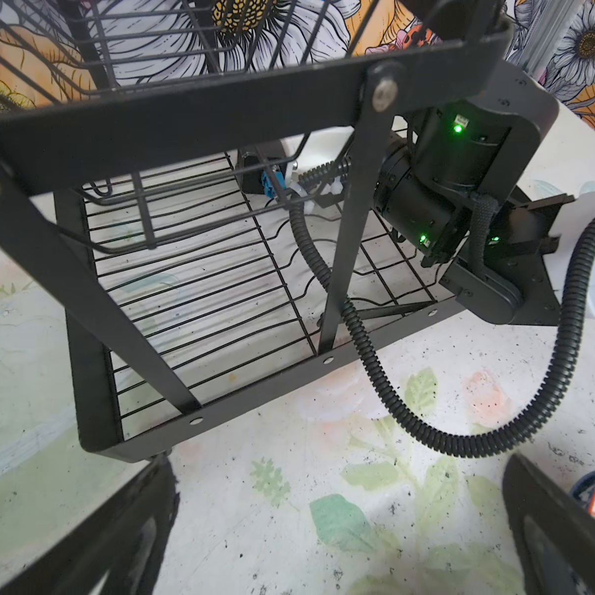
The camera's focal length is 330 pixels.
The remaining forward travel before the fingers are even with the rack located at x=135, y=123 is 2 cm.
To face the rack located at x=135, y=123 head-on, the hand should translate 5 cm to the left and 8 cm up.
